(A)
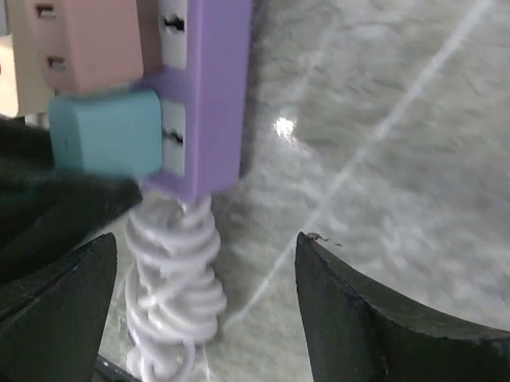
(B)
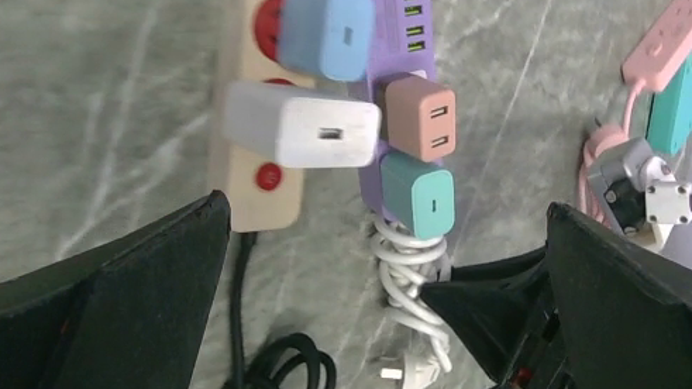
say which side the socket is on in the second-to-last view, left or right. left
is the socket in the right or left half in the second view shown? right
